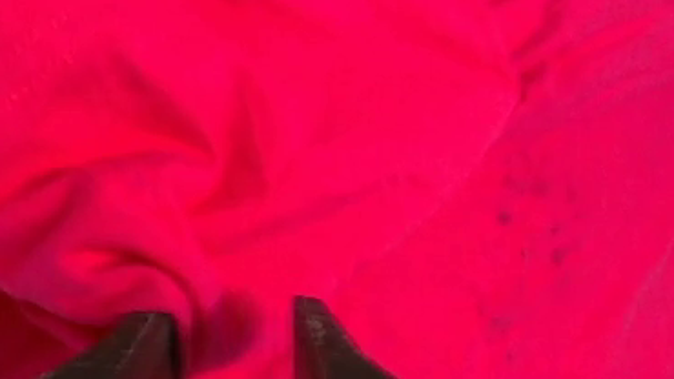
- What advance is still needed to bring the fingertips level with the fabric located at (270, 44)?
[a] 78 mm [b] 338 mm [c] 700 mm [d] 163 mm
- [a] 78 mm
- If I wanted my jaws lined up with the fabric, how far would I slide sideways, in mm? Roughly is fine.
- Right 8 mm.
